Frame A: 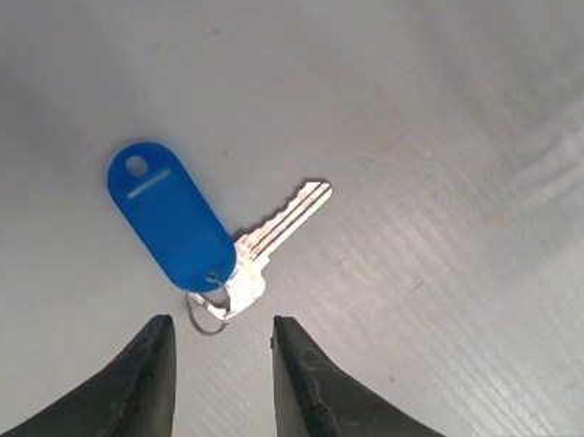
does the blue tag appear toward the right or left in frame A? left
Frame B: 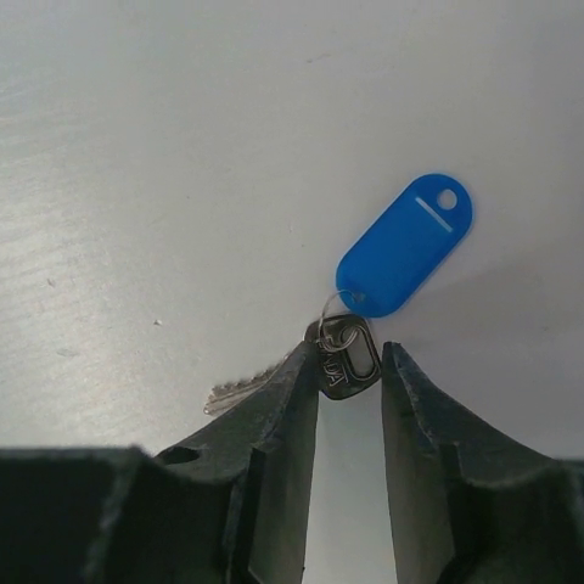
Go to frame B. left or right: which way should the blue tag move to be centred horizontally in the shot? left
